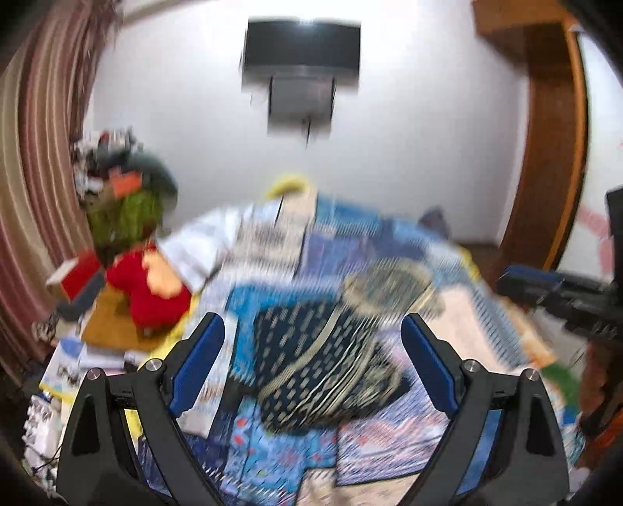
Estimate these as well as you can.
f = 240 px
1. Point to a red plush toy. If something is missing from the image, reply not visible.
152,287
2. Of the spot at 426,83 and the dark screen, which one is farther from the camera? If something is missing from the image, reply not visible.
the spot at 426,83
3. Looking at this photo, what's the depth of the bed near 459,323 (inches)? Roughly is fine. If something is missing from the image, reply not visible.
approximately 18 in
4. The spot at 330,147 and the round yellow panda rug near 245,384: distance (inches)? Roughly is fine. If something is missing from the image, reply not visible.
not visible
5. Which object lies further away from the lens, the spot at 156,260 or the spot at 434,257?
the spot at 434,257
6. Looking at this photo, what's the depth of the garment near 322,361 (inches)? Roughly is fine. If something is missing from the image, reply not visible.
approximately 14 in
